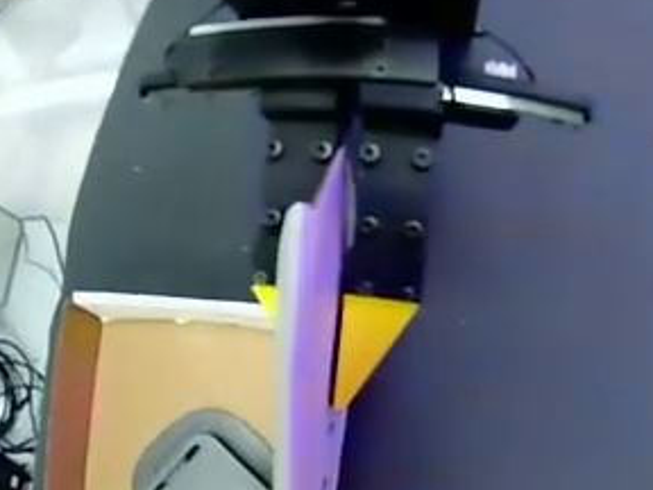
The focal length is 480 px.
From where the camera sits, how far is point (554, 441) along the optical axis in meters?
0.237

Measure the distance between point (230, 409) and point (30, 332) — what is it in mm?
929

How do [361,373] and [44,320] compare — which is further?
[44,320]

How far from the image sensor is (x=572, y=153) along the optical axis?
0.299 metres

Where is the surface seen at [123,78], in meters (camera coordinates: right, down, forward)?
(-0.147, -0.137, 0.327)

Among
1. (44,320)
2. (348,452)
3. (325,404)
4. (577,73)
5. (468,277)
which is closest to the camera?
(325,404)

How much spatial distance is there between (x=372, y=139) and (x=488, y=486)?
203mm

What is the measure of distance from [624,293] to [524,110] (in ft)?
0.662

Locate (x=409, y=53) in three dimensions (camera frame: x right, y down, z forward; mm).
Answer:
(23, -53, 121)

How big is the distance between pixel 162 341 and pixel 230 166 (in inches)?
4.57

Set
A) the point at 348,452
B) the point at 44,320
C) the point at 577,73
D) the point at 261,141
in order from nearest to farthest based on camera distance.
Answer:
the point at 348,452 < the point at 261,141 < the point at 577,73 < the point at 44,320

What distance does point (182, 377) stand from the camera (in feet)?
0.816

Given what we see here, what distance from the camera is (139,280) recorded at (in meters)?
0.272

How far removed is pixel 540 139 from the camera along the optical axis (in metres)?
0.302

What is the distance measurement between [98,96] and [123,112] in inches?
45.15

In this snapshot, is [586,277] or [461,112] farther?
[586,277]

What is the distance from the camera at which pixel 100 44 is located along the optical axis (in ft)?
4.433

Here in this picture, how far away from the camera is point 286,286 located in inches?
3.49

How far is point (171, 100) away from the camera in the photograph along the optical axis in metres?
0.149

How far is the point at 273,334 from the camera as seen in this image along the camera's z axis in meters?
0.255

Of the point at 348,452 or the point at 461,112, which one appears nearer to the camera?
the point at 461,112

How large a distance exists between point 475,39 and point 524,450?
21.4 cm

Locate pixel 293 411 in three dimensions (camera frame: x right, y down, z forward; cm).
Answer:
(-0.7, 3.4, 9.2)
